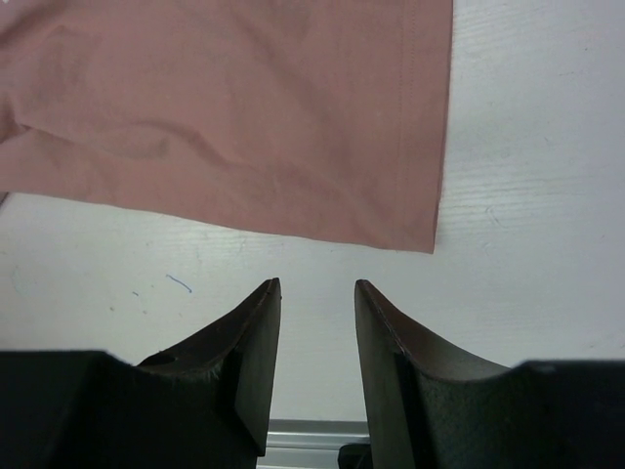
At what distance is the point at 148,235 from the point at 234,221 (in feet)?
0.24

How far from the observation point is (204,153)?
0.847ft

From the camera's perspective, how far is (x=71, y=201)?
29.8cm

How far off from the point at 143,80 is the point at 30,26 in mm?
85

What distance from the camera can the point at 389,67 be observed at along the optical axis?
0.724ft

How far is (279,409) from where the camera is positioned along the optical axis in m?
0.33

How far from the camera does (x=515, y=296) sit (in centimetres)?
25.3

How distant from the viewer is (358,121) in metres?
0.23

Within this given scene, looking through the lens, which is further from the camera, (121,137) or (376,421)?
(121,137)

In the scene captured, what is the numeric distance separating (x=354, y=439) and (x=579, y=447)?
0.33m

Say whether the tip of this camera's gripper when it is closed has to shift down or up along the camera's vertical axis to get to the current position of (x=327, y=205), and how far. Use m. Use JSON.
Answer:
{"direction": "up", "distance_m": 0.041}

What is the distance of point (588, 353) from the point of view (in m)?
0.26

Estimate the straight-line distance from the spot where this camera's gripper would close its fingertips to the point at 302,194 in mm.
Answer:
117

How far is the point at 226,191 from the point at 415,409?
9.06 inches

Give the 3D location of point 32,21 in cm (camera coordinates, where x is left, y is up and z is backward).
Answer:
(19.1, 14.5, -25.3)

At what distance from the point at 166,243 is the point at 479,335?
9.39 inches

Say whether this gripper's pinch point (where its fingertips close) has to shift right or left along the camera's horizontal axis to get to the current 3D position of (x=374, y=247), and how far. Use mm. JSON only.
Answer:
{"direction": "right", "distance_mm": 38}

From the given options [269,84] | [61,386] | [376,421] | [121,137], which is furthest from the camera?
[121,137]

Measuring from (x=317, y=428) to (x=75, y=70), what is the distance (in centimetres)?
32.7

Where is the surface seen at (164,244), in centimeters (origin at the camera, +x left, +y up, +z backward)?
(11.9, -0.3, -29.3)

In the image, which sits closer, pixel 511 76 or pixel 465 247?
pixel 511 76

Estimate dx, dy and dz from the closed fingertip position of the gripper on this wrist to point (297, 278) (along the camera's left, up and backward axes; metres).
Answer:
(0.015, -0.010, -0.131)

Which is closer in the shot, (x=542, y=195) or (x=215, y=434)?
(x=215, y=434)

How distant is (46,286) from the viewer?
33.2cm

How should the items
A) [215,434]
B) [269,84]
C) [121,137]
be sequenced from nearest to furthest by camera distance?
[215,434], [269,84], [121,137]

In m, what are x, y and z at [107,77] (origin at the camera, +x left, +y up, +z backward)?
(0.143, 0.109, -0.255)

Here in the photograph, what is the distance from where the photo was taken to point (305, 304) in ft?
0.94
